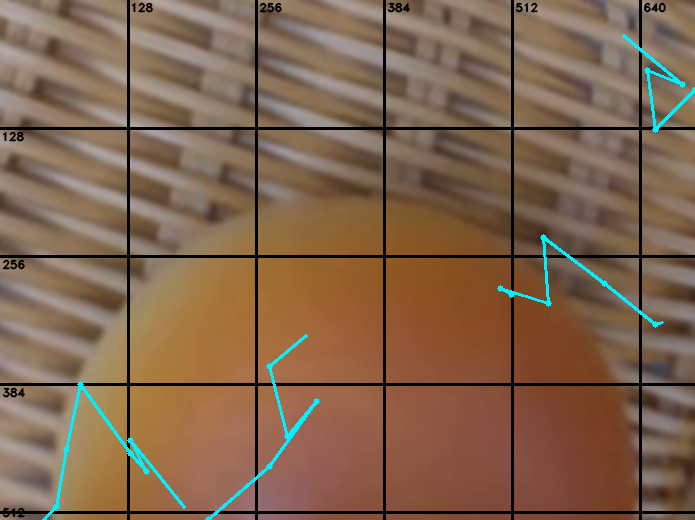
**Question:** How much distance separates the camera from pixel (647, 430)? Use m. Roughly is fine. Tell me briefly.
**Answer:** The depth of pixel (647, 430) is 0.18 m.

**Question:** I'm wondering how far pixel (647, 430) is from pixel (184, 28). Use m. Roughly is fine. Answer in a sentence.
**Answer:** Measured point to point, pixel (184, 28) and pixel (647, 430) are 0.09 m apart.

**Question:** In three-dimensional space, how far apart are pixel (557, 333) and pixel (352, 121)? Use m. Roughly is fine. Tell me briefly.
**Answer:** Pixel (557, 333) and pixel (352, 121) are 0.05 m apart.

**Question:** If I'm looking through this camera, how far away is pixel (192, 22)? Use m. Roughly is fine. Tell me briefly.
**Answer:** Pixel (192, 22) sits 0.17 m from the camera.

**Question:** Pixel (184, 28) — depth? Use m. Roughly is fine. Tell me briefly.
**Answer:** The distance from the camera to pixel (184, 28) is 0.17 m.

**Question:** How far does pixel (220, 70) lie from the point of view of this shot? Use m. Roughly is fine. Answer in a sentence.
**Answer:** Seen from the camera, pixel (220, 70) lies at a depth of 0.17 m.

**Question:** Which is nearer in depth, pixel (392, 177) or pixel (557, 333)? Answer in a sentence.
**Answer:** In this photo, of pixel (392, 177) and pixel (557, 333), the one closer to the camera is pixel (557, 333).

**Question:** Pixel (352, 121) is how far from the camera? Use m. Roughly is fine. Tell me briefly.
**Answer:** Pixel (352, 121) lies at roughly 0.17 m from the camera.

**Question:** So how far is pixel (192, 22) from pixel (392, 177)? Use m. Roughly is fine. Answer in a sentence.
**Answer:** Measured point to point, pixel (192, 22) and pixel (392, 177) are 0.03 m apart.

